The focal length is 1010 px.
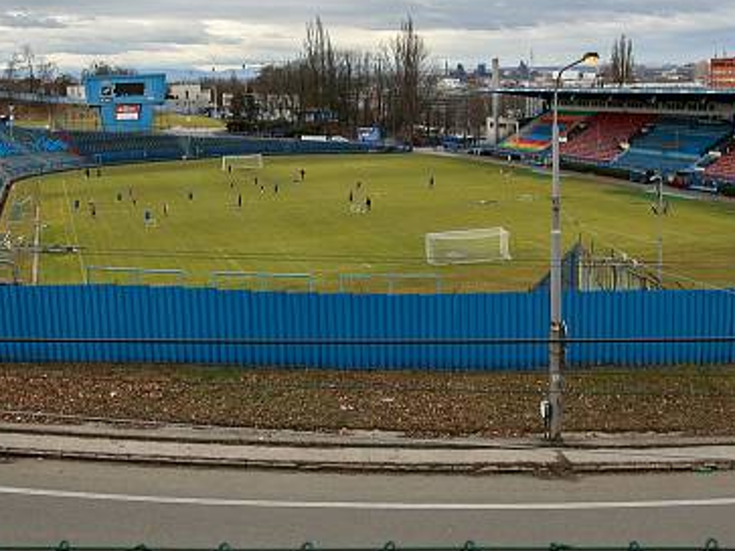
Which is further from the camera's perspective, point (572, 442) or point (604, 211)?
point (604, 211)

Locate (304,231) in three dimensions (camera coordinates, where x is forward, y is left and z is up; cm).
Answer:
(5201, 327, 226)

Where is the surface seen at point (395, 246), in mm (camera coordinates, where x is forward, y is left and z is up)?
(47942, -1293, 1409)

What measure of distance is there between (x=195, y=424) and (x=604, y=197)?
2137 inches

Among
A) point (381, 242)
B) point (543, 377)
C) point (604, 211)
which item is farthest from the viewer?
point (604, 211)

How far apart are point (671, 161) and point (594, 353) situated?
61.9 m

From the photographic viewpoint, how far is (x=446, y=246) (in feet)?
155

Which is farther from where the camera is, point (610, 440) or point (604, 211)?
point (604, 211)

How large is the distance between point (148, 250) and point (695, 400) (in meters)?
30.7

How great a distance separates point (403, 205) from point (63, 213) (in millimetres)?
20797

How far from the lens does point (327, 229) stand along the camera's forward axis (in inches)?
2081

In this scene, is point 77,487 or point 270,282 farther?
point 270,282

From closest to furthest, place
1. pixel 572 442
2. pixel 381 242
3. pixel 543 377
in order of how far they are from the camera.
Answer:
pixel 572 442, pixel 543 377, pixel 381 242

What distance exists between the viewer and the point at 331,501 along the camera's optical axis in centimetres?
1409

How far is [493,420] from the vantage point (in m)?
18.2

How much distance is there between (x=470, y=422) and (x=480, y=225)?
38.0 m

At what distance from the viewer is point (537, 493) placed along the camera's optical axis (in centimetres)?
1476

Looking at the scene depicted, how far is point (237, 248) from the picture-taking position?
46.6 meters

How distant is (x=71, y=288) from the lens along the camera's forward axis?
71.6 ft

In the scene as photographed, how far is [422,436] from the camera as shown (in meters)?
17.1

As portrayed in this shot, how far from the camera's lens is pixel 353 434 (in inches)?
672

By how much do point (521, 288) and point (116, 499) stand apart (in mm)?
25189

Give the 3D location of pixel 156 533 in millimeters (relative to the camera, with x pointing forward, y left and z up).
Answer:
(12735, 2651, -3229)
